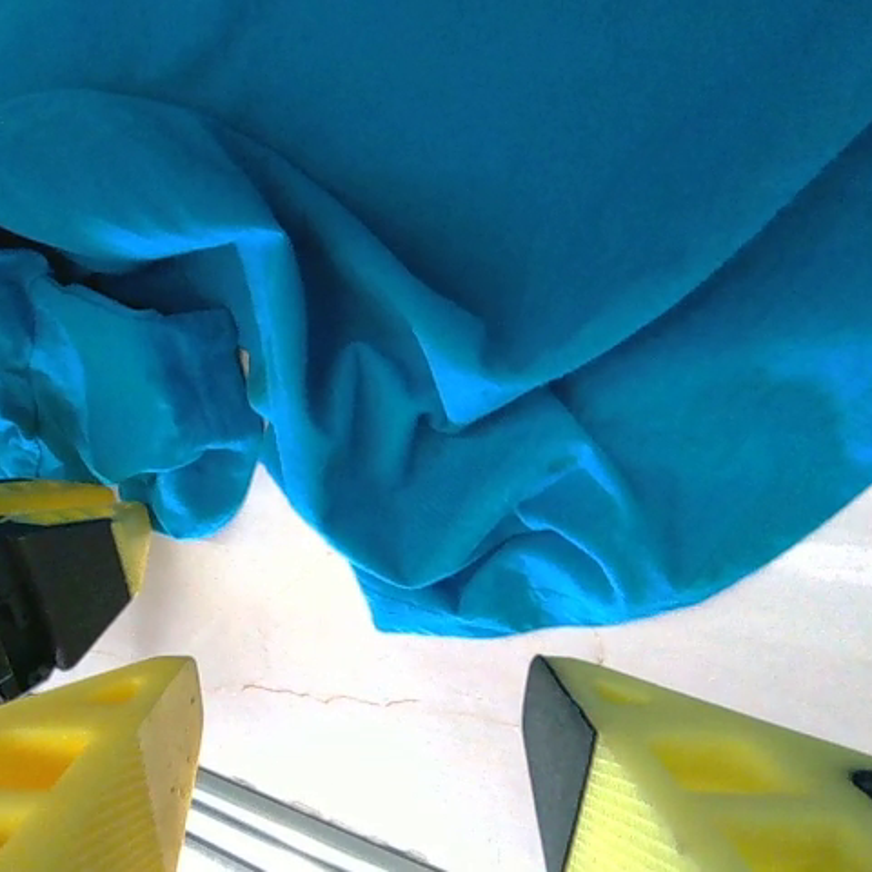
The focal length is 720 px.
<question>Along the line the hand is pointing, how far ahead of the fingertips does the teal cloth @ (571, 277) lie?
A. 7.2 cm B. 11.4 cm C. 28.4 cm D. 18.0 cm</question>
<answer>B</answer>
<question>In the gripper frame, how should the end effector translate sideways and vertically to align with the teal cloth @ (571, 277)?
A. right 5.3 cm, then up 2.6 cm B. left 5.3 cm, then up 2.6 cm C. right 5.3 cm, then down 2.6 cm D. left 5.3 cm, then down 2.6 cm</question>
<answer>A</answer>
